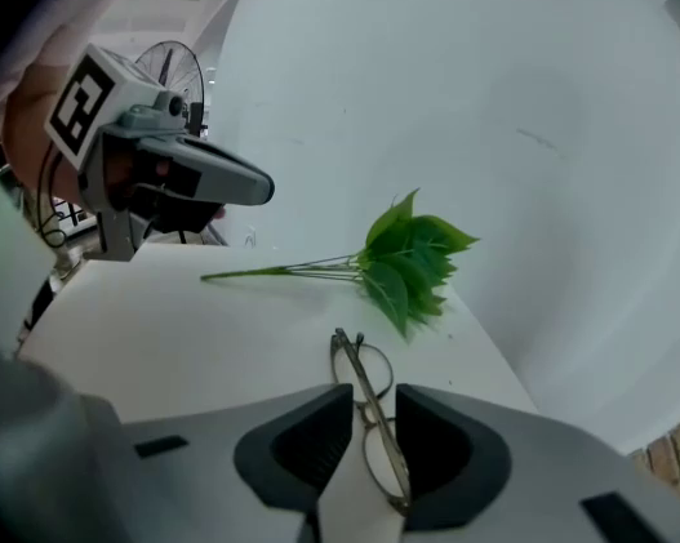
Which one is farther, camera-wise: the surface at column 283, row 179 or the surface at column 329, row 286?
surface at column 283, row 179
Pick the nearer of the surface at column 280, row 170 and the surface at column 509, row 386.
surface at column 509, row 386
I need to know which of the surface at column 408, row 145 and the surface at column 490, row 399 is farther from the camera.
surface at column 408, row 145
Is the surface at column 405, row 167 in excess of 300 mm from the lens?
yes
